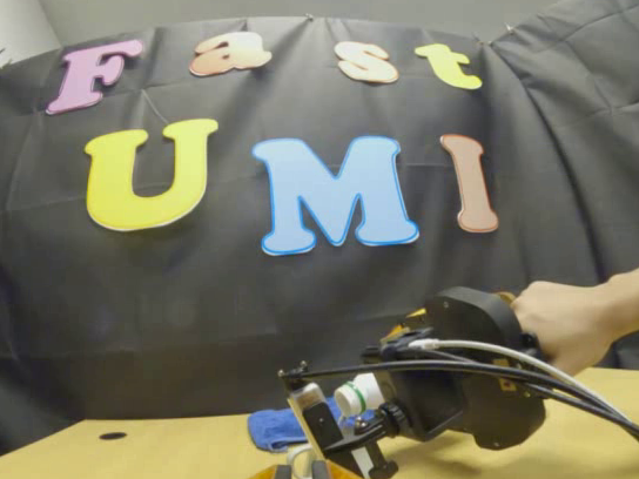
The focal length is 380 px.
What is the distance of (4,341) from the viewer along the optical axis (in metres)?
0.651

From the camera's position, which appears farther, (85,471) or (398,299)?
(398,299)

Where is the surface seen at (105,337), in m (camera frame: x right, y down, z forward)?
(-0.476, 0.229, 0.718)

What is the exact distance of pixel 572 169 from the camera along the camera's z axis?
973 millimetres

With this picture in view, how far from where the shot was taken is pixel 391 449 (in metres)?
0.445

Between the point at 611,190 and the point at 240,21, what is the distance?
4.360 feet

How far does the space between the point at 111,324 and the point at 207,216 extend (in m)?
0.350

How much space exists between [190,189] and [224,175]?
0.088 m

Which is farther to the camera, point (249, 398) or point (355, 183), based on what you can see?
point (355, 183)

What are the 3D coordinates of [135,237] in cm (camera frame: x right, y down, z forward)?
(-41.0, -1.8, 78.4)

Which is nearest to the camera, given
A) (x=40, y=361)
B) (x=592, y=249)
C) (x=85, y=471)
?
(x=85, y=471)

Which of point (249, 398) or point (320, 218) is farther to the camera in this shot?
point (320, 218)

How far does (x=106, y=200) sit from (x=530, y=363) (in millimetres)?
886

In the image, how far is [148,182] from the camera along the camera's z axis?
2.722 ft

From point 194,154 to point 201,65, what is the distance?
1.357 ft

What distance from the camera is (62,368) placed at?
26.84 inches

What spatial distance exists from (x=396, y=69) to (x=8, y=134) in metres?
1.209

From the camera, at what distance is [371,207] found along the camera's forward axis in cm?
89.2

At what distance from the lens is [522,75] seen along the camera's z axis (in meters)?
1.138

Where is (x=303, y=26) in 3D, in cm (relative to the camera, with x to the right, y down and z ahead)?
(-4.3, -87.7, 114.6)

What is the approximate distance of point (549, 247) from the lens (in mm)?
939

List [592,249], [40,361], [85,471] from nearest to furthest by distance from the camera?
1. [85,471]
2. [40,361]
3. [592,249]

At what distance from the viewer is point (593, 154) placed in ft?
2.965
